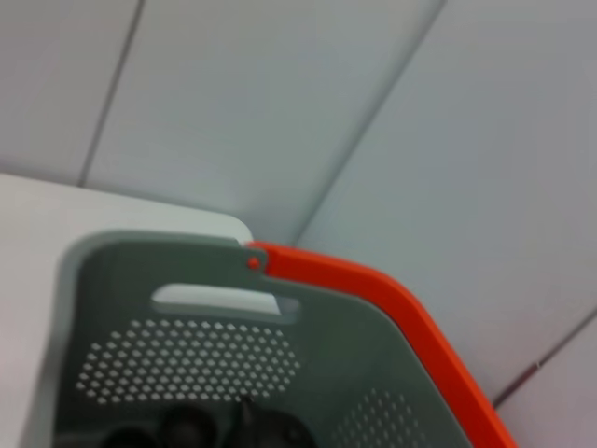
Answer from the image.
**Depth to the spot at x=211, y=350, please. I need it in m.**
0.430

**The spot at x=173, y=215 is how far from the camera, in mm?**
704

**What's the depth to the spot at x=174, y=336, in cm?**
40.6

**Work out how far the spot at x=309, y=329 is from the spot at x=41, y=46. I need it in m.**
0.372

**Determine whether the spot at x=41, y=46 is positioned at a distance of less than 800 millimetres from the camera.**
yes

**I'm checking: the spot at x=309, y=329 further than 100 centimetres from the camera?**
no

